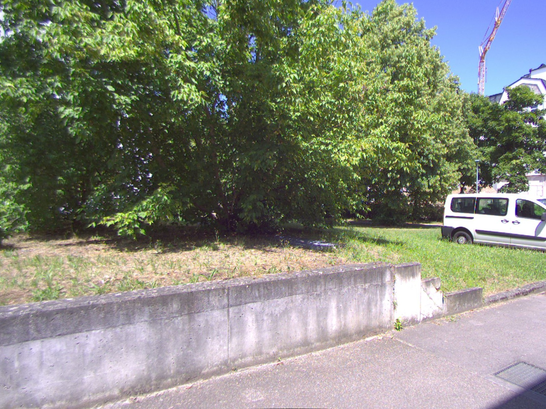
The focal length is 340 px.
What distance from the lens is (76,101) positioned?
15.1 feet

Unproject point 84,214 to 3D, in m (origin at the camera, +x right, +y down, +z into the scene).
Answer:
(-2.98, 0.15, 5.56)

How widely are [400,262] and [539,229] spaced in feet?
23.6

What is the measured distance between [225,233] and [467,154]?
78.2ft

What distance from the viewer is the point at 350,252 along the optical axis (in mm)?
4732

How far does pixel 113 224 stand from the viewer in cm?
488

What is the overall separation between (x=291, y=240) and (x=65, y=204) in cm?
457

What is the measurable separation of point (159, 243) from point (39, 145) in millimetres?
2873

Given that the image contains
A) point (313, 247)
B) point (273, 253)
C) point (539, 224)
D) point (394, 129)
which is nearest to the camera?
point (273, 253)

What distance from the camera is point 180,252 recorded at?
481 centimetres

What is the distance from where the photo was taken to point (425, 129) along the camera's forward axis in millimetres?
7181

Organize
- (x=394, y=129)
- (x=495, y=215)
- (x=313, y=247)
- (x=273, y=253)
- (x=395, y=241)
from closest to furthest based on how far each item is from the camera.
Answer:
(x=273, y=253)
(x=313, y=247)
(x=394, y=129)
(x=395, y=241)
(x=495, y=215)

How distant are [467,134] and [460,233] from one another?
16583 mm

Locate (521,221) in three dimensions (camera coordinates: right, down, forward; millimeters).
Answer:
(7716, 501, 9959)

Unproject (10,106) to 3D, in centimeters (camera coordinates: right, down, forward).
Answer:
(-401, -144, 543)

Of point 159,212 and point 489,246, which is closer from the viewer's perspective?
point 159,212

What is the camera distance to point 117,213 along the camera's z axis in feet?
15.7

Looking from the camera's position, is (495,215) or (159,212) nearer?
(159,212)

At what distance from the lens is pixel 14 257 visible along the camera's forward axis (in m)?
4.33

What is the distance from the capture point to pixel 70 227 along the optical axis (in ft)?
24.2

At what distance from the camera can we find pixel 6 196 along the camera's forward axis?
5.81 metres

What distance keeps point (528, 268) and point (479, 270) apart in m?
1.33
